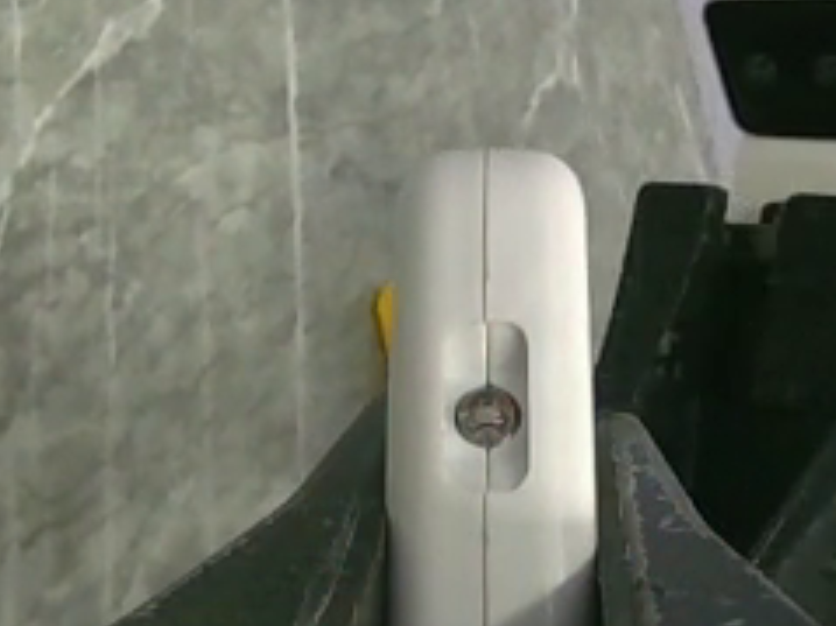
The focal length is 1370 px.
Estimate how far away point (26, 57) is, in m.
0.320
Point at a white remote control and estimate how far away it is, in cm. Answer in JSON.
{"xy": [491, 368], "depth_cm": 11.0}
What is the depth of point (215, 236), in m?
0.370
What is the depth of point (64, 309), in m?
0.315
